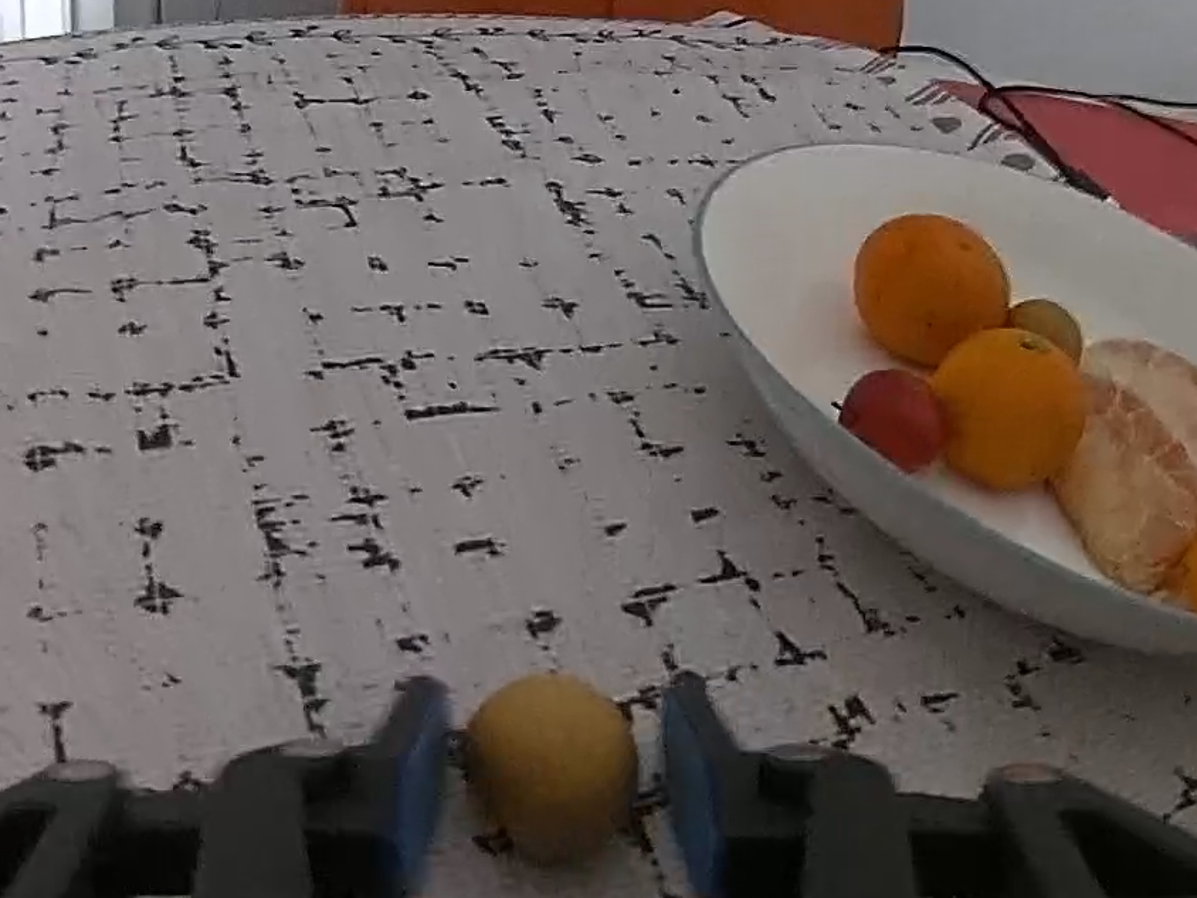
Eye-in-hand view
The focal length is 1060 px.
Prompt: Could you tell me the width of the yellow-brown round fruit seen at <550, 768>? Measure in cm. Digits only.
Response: 2.4

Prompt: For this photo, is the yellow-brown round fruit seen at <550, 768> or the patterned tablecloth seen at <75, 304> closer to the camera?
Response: yellow-brown round fruit

